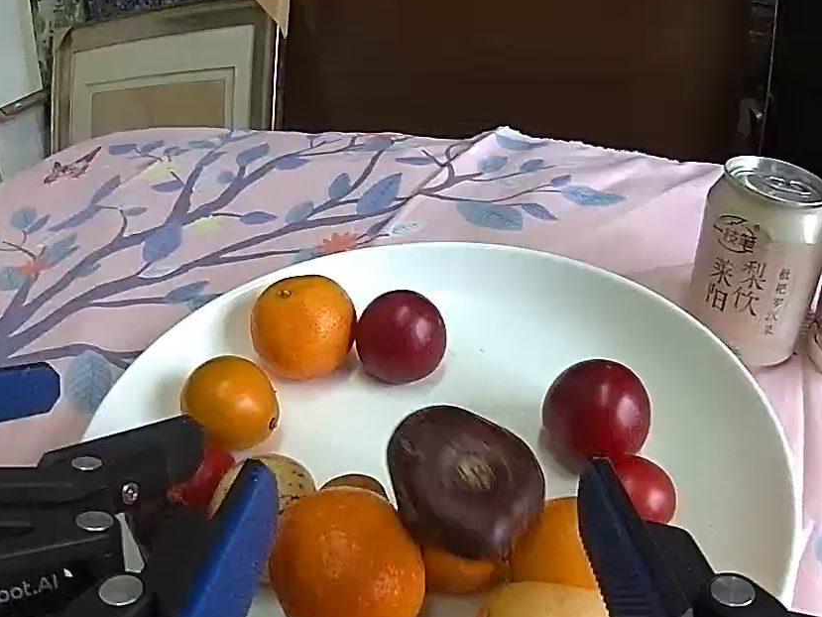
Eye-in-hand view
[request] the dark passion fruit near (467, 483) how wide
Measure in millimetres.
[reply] 43 mm
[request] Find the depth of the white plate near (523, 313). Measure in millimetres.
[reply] 288 mm
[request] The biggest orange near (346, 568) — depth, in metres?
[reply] 0.14 m
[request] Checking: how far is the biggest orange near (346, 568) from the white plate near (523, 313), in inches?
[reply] 7 in
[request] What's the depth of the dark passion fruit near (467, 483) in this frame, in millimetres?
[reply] 149 mm
